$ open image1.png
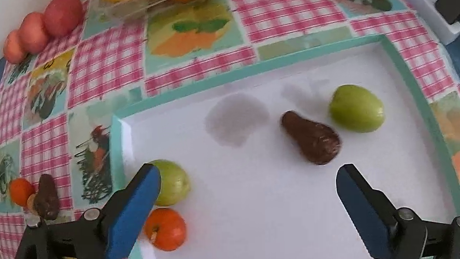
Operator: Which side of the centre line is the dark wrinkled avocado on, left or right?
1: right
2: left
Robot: 1
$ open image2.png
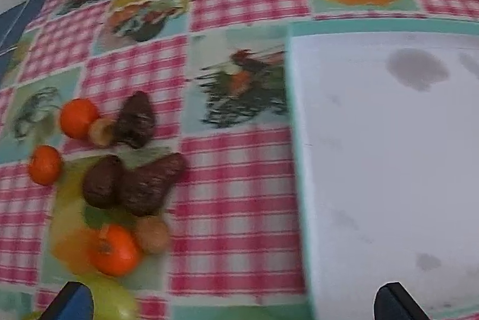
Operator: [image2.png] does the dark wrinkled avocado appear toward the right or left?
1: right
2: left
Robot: 2
